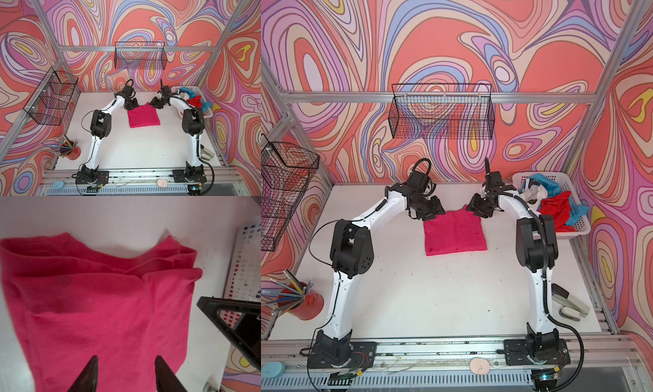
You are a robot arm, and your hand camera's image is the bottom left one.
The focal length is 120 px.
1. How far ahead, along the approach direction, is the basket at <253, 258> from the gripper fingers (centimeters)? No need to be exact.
23 cm.
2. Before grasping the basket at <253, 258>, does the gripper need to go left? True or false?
false
